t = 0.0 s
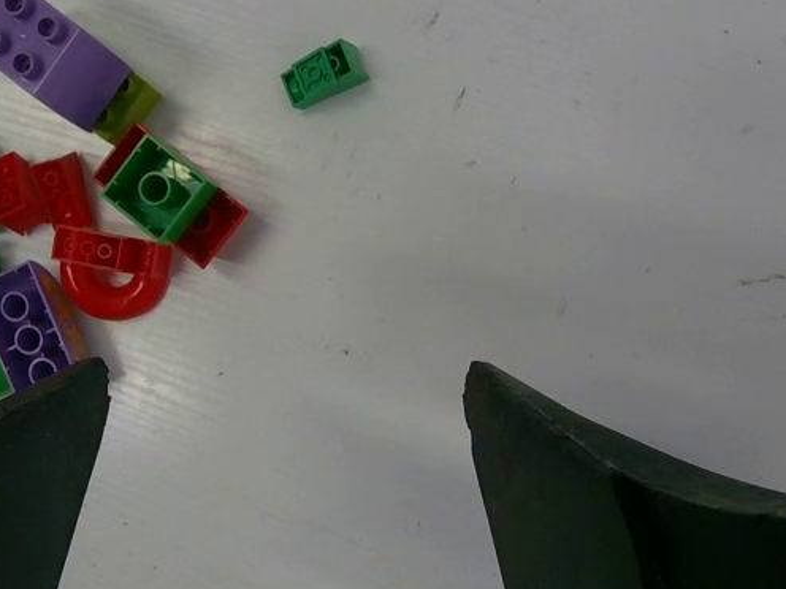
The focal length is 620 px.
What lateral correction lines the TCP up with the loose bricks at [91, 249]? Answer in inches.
Left: 3.6 inches

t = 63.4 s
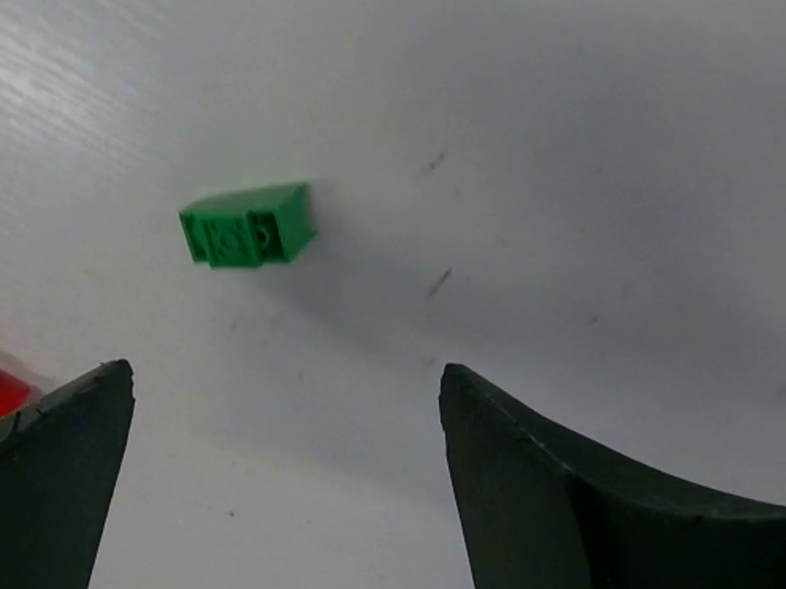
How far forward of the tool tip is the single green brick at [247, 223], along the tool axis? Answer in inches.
Around 1.5 inches

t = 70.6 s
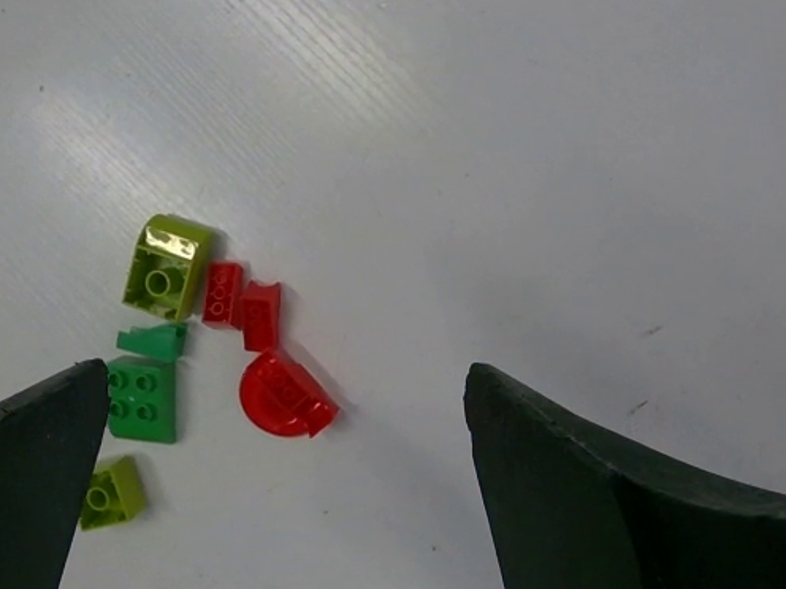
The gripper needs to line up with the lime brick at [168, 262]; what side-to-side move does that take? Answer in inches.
Left: 2.6 inches

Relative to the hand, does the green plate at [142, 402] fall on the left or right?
Left

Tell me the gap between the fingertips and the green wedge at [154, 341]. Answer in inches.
Around 7.4 inches

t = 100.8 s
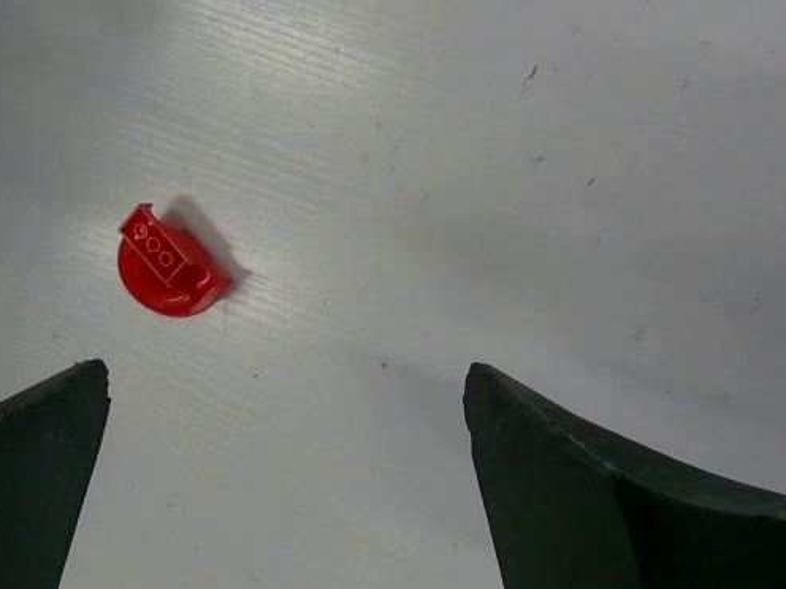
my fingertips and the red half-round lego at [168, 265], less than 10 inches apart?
Yes

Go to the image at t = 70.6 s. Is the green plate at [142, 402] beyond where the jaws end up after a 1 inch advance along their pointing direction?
Yes

